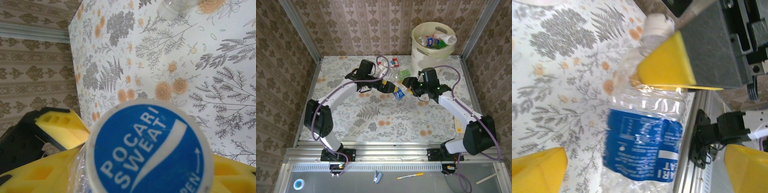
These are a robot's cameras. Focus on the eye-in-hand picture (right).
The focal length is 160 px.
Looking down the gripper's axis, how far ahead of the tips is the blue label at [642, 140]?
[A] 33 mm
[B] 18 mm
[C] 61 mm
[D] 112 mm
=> B
